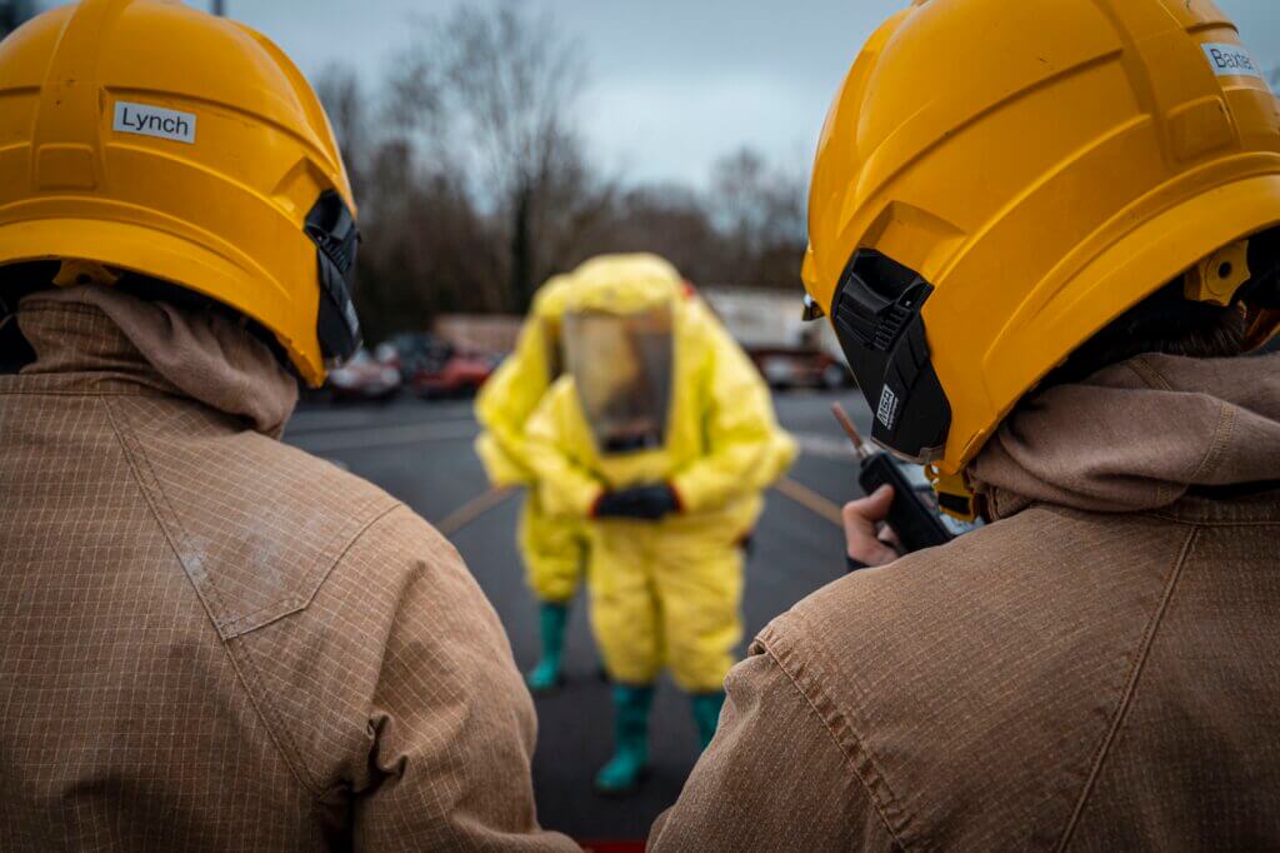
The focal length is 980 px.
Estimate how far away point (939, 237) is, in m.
1.372
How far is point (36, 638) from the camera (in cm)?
132.9
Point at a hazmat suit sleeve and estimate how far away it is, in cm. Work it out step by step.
Position in the image: (731, 429)
Endpoints: (705, 309), (731, 500)
Size in pixels = √((731 − 705)² + (500 − 309)²) = 193 px
Physical size ≈ 60.6 cm
Depth = focal length × physical size / size in pixels = 980 × 60.6 / 193 = 307.7 cm
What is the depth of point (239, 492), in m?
1.427
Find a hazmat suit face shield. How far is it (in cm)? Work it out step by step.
Position in the image: (623, 375)
Endpoints: (610, 314), (635, 450)
Size in pixels = √((635 − 610)² + (450 − 314)²) = 138 px
Physical size ≈ 44.9 cm
Depth = focal length × physical size / size in pixels = 980 × 44.9 / 138 = 318.9 cm
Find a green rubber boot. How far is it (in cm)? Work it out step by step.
Position in the image: (628, 742)
Endpoints: (619, 796), (638, 687)
Size in pixels = √((638 − 619)² + (796 − 687)²) = 111 px
Physical size ≈ 35.1 cm
Depth = focal length × physical size / size in pixels = 980 × 35.1 / 111 = 309.9 cm
